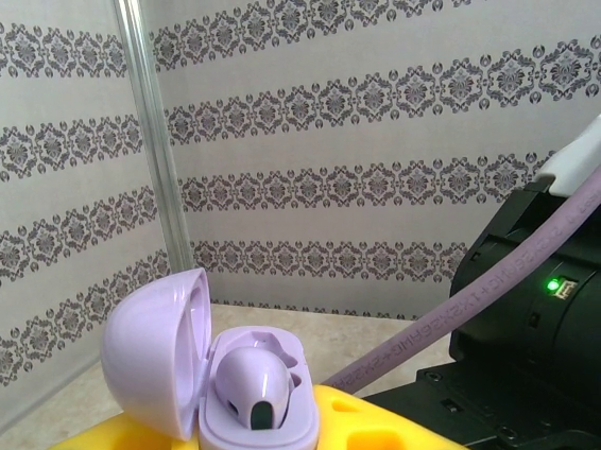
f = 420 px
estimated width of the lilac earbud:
13 millimeters
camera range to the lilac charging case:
63 millimeters
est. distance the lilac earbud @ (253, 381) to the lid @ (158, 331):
17 millimeters
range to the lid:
66 millimeters
